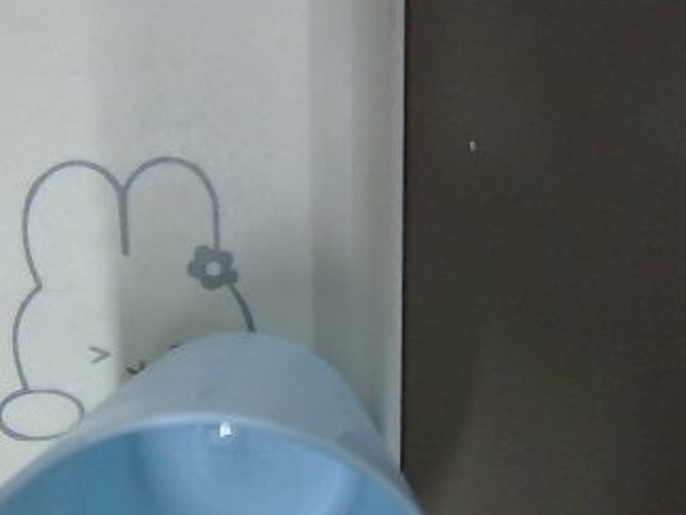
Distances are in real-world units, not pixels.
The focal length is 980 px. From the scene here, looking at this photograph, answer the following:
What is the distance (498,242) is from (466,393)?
3.5 centimetres

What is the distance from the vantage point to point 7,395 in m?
0.216

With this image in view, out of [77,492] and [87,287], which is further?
[87,287]

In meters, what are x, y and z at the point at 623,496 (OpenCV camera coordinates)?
(0.065, 0.055, 0.226)

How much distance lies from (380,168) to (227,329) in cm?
4.8

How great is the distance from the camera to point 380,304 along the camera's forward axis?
0.212 m

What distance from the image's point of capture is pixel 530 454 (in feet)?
0.734

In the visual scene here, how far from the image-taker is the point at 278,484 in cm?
21.7

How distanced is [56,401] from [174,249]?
0.044m

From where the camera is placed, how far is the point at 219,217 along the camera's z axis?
0.686 feet

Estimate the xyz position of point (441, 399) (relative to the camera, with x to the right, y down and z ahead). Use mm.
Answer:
(22, 32, 221)

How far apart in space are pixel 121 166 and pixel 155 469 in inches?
2.61

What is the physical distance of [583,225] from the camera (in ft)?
0.701

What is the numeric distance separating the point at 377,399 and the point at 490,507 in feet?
0.129

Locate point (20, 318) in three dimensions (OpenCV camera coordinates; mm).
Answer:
(-70, 13, 213)

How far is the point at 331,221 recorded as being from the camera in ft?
0.687

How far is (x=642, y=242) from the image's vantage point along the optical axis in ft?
0.704

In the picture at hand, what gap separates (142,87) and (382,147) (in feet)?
0.167

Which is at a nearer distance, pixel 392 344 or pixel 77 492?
pixel 77 492

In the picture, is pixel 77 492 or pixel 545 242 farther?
pixel 545 242

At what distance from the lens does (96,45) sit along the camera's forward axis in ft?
0.662
